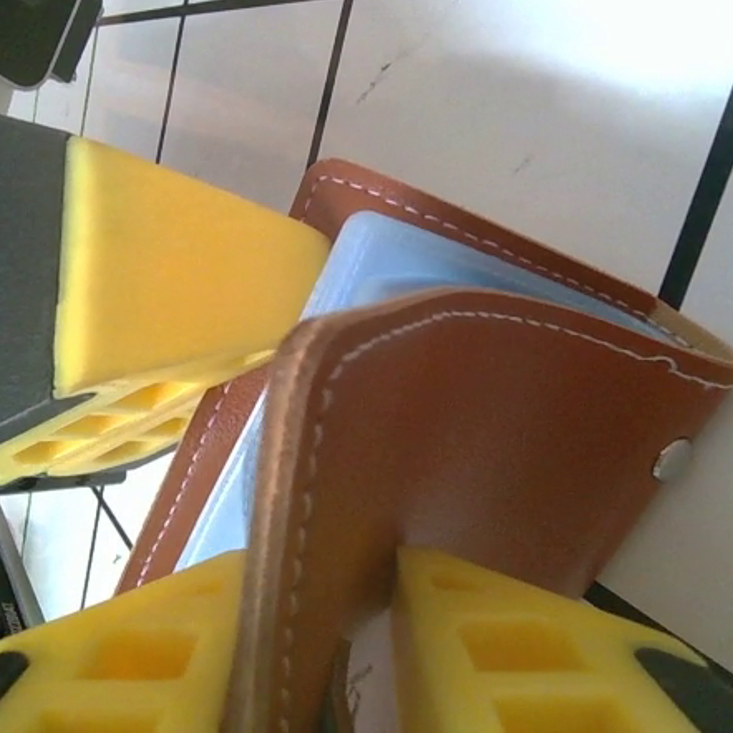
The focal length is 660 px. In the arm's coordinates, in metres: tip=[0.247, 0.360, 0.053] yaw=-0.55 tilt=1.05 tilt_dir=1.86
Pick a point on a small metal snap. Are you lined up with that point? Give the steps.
Small metal snap: pixel (675, 461)
Spot straight below the gripper: (514, 549)
Gap right in the image ≈ 0.032 m
Gap up in the image ≈ 0.016 m
Image right, in the arm's axes = (cos(yaw), sin(yaw)) = (cos(-0.55), sin(-0.55)) = (0.853, -0.523)
Image up, in the arm's axes = (-sin(yaw), cos(yaw)) = (0.523, 0.853)
Move = gap right × image right + gap up × image up = 0.032 × (0.853, -0.523) + 0.016 × (0.523, 0.853) = (0.036, -0.003) m
New position = tip + move = (0.247, 0.360) + (0.036, -0.003) = (0.283, 0.357) m
Length of the move = √(0.036² + (-0.003)²) = 0.036 m
Lined up (within 0.02 m)? 0.036 ≥ 0.02, so no
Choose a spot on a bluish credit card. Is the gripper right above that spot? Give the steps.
Bluish credit card: pixel (380, 267)
Spot straight below the gripper: (514, 549)
Gap right in the image ≈ 0.021 m (measured parallel to the ground, though from here the point appears left of the landing spot)
Gap up in the image ≈ 0.041 m
Image right, in the arm's axes = (cos(yaw), sin(yaw)) = (cos(-0.55), sin(-0.55)) = (0.853, -0.523)
Image up, in the arm's axes = (-sin(yaw), cos(yaw)) = (0.523, 0.853)
Move = gap right × image right + gap up × image up = 0.021 × (0.853, -0.523) + 0.041 × (0.523, 0.853) = (0.039, 0.024) m
New position = tip + move = (0.247, 0.360) + (0.039, 0.024) = (0.286, 0.384) m
Length of the move = √(0.039² + 0.024²) = 0.046 m
Lined up (within 0.02 m)? 0.046 ≥ 0.02, so no
